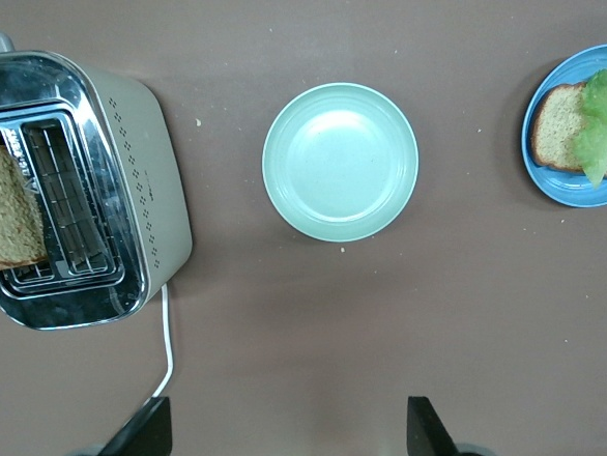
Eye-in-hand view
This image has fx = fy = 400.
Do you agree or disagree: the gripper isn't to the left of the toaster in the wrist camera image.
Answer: agree
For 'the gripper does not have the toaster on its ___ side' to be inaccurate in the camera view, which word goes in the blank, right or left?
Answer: left
